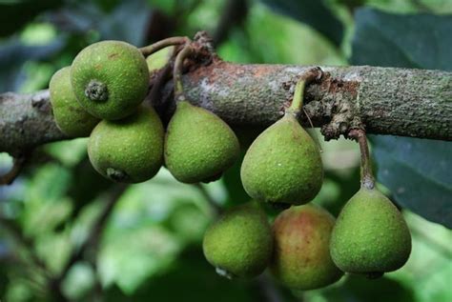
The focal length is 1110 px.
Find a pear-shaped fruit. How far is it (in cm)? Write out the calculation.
Position in the image: (282, 165)
Edge pixels: (275, 202), (293, 115)
Size in the image = sqrt((293 - 275)^2 + (202 - 115)^2) = 89 px
Actual size ≈ 3.5 cm
Distance = focal length * actual size / size in the image = 1110 * 3.5 / 89 = 43.7 cm
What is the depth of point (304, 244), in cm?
48.6
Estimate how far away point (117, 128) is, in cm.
46.8
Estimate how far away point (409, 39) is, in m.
0.629
